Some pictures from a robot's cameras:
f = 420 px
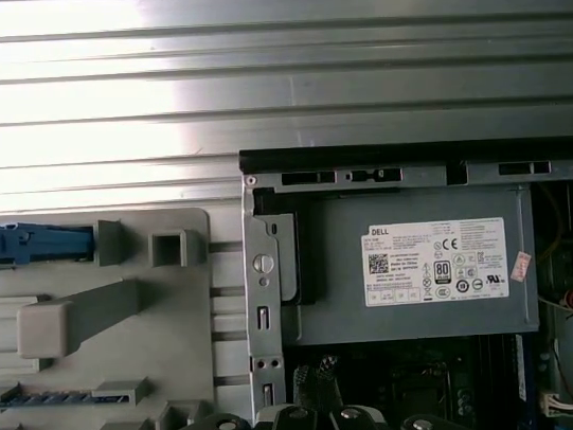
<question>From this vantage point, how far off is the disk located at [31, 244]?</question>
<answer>25.4 cm</answer>
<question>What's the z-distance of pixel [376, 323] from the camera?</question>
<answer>21.9 cm</answer>
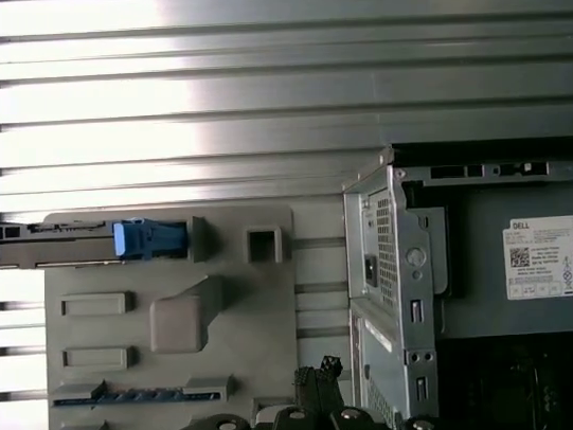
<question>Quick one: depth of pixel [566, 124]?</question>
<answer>38.1 cm</answer>
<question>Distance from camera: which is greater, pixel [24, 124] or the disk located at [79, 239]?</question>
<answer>Pixel [24, 124]</answer>
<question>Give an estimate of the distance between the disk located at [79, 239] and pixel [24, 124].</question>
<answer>22.7 cm</answer>
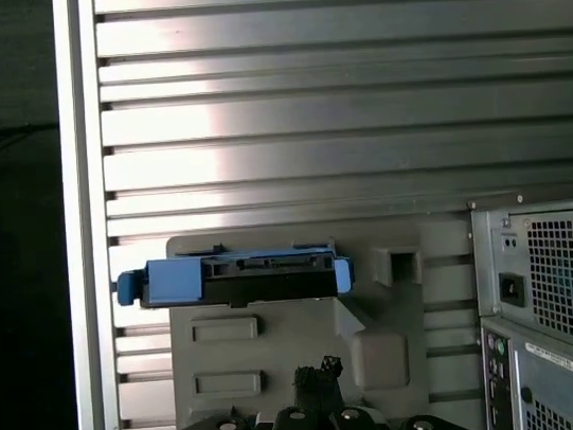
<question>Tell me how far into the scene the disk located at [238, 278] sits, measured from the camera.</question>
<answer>21.3 cm</answer>
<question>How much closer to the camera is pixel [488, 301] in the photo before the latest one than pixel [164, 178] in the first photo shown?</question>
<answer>16.2 cm</answer>
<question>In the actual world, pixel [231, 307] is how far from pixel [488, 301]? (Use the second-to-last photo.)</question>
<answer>21.7 cm</answer>
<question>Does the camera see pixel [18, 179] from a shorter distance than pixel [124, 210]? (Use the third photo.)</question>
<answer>Nope</answer>
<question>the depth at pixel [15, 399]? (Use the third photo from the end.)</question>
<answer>34.7 cm</answer>
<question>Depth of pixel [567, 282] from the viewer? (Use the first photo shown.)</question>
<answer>35.6 cm</answer>
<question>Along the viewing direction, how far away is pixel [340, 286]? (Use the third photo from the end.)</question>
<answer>21.9 cm</answer>
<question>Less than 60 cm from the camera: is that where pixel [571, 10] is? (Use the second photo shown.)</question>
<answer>Yep</answer>
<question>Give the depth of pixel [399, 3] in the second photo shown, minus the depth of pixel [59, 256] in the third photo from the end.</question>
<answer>9.4 cm</answer>
